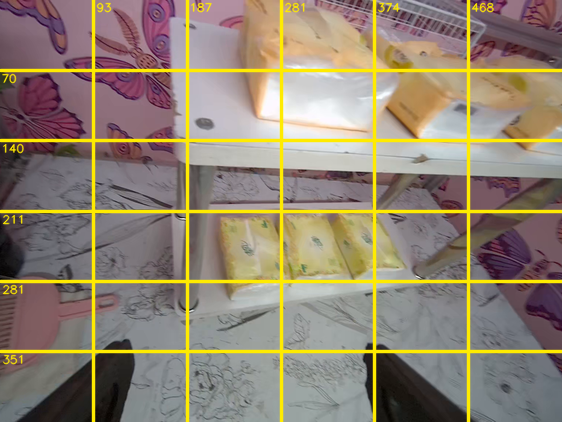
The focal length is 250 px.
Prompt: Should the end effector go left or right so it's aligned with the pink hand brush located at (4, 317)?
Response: Measured against the claw, the pink hand brush located at (4, 317) lies left.

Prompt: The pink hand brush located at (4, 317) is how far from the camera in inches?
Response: The distance between the lens and the pink hand brush located at (4, 317) is 13.5 in.

